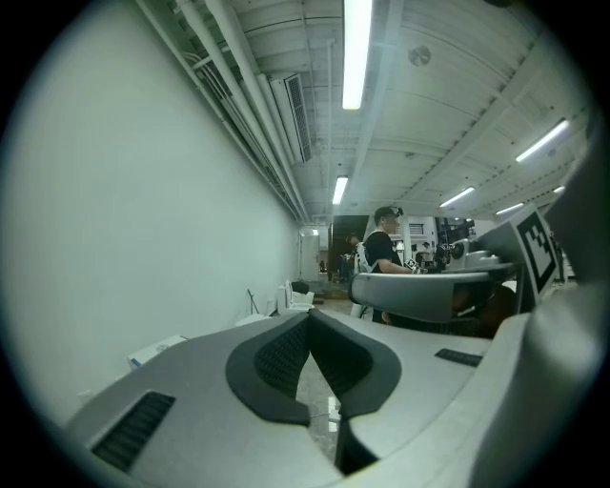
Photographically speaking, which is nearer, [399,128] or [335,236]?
[399,128]

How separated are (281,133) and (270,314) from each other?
109.38 inches

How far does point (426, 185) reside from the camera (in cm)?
243.8

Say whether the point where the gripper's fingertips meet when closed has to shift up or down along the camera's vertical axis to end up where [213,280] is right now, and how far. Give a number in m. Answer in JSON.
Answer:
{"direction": "down", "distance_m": 0.302}

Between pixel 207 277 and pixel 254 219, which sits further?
pixel 254 219

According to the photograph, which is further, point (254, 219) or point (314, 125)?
point (254, 219)

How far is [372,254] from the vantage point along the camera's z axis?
109.3 centimetres

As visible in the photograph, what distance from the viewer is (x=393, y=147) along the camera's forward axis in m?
1.825

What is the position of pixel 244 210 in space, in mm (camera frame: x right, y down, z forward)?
(-802, -415, 1743)

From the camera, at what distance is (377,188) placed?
3089 millimetres

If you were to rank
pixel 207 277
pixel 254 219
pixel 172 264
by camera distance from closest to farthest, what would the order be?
pixel 172 264, pixel 207 277, pixel 254 219

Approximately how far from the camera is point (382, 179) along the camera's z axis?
273.7cm

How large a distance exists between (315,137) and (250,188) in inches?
45.57

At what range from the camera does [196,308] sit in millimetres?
950

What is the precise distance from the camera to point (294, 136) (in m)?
1.556

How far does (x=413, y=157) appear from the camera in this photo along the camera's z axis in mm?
1964

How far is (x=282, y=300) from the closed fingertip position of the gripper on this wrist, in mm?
2150

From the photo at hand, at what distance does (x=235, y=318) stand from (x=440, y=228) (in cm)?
588.7

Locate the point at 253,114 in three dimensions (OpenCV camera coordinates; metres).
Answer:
(-0.530, -1.256, 1.094)

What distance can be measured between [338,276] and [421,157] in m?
3.686

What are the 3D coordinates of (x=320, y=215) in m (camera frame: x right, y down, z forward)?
(0.405, -0.794, 4.236)

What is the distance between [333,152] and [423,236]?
394.0cm

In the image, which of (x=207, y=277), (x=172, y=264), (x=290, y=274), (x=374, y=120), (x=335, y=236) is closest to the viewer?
(x=172, y=264)

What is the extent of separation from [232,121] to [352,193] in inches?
116.47

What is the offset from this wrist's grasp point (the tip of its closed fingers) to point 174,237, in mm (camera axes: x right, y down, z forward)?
(-933, -86, 694)

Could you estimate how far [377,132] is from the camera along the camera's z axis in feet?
5.222

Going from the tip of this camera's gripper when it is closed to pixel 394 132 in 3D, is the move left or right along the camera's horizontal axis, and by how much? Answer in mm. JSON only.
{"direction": "right", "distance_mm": 1202}
